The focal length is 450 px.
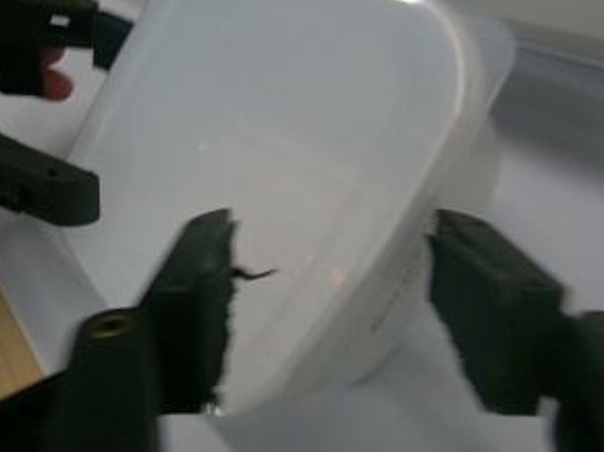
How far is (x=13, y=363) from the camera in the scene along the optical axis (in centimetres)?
22.3

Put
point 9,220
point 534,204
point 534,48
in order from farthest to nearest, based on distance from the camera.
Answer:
point 9,220, point 534,48, point 534,204

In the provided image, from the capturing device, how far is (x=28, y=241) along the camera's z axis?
254 mm

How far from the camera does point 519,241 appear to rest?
0.511 ft

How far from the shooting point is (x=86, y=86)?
1.002ft

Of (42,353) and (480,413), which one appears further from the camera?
(42,353)

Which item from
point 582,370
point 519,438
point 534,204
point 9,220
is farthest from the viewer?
point 9,220

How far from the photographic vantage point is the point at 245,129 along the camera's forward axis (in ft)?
0.420

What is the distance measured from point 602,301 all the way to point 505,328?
0.311 feet

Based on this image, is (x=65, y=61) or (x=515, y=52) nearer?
(x=515, y=52)

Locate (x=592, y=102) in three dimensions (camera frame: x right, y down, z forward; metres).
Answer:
(0.108, -0.046, 0.168)

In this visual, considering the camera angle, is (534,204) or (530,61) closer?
(534,204)

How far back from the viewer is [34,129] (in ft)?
1.002

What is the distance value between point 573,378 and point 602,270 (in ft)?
0.318

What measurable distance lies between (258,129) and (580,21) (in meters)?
0.132

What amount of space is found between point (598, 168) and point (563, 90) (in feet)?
0.122

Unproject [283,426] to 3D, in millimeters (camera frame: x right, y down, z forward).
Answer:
(-7, 70, 158)

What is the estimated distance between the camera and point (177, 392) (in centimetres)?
6.9

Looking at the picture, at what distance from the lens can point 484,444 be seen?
0.441 ft

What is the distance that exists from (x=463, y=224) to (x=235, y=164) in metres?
0.067

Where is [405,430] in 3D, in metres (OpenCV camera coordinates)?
(0.033, 0.065, 0.144)

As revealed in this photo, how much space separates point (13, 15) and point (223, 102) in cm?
9.9

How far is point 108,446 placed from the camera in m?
0.048
